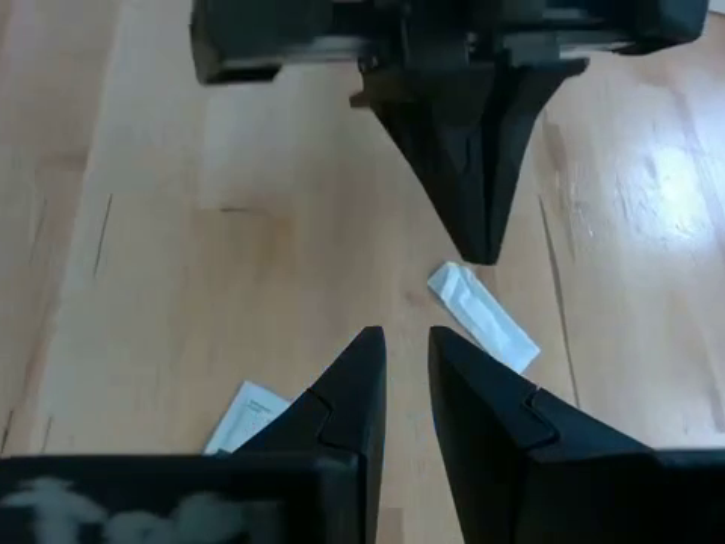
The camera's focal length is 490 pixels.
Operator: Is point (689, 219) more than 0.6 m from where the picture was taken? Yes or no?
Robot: no
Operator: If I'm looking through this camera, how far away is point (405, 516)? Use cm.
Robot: Roughly 19.0 cm from the viewpoint.
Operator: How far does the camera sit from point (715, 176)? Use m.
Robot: It's about 0.307 m away.
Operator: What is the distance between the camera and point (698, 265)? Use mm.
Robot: It's 276 mm away.
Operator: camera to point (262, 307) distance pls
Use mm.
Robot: Roughly 206 mm from the viewpoint.
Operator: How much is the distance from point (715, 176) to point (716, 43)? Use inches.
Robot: It's about 5.2 in.
